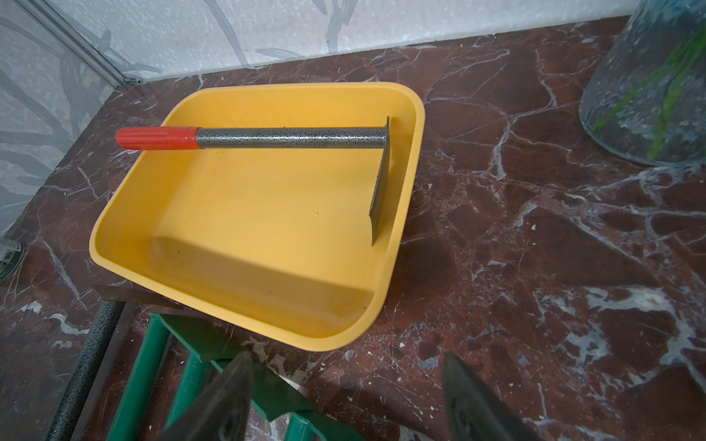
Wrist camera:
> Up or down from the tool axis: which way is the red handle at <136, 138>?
Move the gripper up.
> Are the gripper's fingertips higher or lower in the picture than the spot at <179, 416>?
The gripper's fingertips are higher in the picture.
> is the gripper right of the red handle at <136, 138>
Yep.
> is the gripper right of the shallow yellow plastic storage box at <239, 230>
Yep.
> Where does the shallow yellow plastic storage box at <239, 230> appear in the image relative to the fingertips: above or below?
The shallow yellow plastic storage box at <239, 230> appears above the fingertips in the image.
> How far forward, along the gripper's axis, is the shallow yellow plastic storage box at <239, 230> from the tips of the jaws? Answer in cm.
21.9 cm forward.
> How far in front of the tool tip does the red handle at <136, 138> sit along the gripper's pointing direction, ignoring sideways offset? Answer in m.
I'd say 0.251 m.
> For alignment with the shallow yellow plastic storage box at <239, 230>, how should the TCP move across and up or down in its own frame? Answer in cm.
It's 14.0 cm left and 6.5 cm down.
